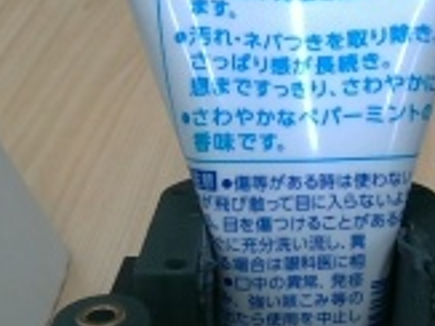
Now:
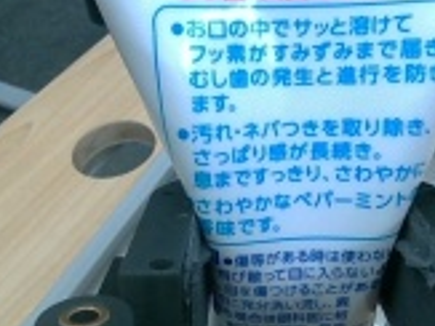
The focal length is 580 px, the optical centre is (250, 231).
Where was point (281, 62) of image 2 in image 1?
moved
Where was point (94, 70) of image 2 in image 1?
out of view
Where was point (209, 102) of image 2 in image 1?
moved
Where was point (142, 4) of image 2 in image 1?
moved
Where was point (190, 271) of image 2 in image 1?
on the gripper
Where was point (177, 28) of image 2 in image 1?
moved
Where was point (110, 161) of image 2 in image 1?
out of view
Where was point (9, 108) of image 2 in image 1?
out of view
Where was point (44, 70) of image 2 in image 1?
out of view
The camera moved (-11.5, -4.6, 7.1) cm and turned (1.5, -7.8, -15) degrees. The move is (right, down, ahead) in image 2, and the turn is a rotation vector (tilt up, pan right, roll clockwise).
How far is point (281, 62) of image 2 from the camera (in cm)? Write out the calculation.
Same point in image 1: it moved, so can't triangulate
Depth by eye ≈ 8.1 cm
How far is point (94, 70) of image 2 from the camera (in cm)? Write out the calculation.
Same point in image 1: out of view, so can't triangulate
Depth by eye ≈ 39.7 cm
